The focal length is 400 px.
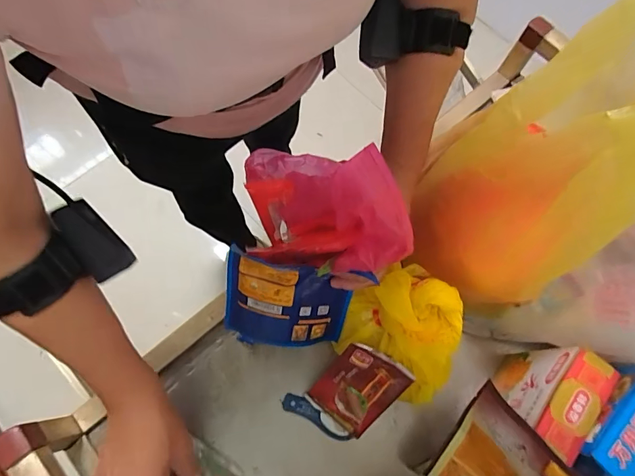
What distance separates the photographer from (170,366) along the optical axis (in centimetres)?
48.1

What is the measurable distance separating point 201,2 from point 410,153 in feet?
0.737

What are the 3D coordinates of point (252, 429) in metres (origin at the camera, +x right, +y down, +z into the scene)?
(-0.076, 0.223, 0.469)

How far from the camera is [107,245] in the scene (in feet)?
1.108

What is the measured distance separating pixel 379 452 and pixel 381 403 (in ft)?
0.261

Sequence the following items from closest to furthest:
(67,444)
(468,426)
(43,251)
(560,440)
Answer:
(43,251) → (560,440) → (468,426) → (67,444)

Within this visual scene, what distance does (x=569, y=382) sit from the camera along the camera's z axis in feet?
1.189

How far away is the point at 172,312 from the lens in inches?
35.92

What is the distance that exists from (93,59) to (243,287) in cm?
24.0

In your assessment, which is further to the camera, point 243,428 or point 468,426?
point 243,428

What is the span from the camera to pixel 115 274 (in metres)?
0.336

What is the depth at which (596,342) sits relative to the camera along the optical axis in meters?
0.410

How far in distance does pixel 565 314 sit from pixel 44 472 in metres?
0.550

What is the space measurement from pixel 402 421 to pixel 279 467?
0.152 metres

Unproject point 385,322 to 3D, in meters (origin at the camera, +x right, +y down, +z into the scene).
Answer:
(0.070, 0.087, 0.412)

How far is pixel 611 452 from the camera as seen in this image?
1.096ft

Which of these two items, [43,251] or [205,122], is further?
[205,122]

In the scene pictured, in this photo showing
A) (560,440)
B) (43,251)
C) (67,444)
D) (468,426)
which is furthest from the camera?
(67,444)

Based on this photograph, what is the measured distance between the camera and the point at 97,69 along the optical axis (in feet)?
0.840

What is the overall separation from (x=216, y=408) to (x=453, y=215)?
34.9 centimetres

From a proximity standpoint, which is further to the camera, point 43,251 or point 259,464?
point 259,464

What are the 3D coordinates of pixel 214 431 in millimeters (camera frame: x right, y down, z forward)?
(-120, 224, 466)

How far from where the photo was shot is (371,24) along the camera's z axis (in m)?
0.354
